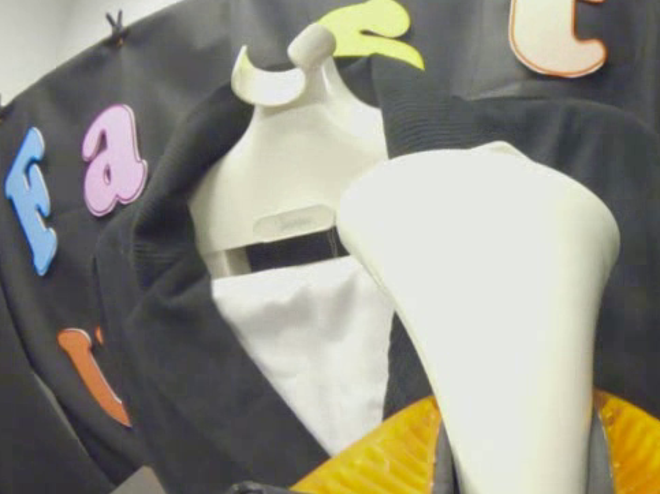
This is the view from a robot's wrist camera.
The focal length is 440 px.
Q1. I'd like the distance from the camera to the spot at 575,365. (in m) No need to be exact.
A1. Approximately 0.10 m.

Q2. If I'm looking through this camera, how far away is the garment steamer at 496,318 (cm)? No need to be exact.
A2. I'd estimate 11 cm.

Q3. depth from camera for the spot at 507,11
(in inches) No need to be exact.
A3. I'd say 22 in.

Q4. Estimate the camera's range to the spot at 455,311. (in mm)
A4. Estimated at 115 mm.

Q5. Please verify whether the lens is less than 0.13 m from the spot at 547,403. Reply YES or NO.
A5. YES

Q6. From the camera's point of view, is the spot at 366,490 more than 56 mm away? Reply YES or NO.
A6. YES

